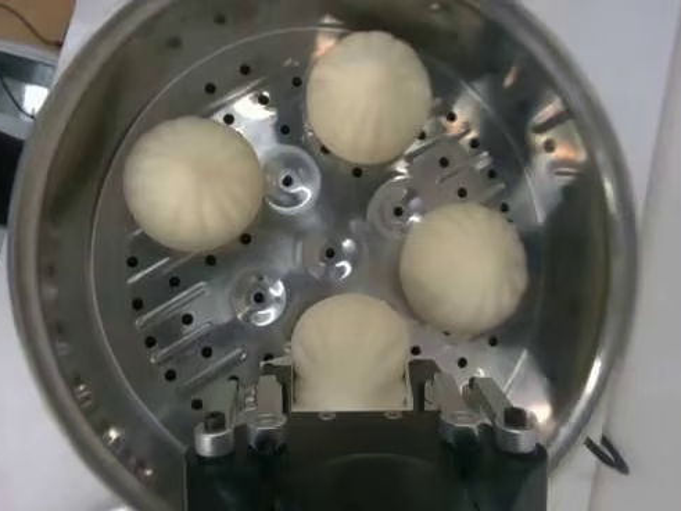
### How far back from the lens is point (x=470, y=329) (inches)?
10.2

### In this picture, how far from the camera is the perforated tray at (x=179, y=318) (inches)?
10.5

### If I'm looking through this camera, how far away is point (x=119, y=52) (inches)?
8.4

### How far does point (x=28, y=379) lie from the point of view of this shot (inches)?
15.2

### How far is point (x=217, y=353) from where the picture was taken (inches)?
10.6

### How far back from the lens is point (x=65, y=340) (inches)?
8.4

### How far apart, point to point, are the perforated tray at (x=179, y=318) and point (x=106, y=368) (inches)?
1.8

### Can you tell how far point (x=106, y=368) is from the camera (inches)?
9.6

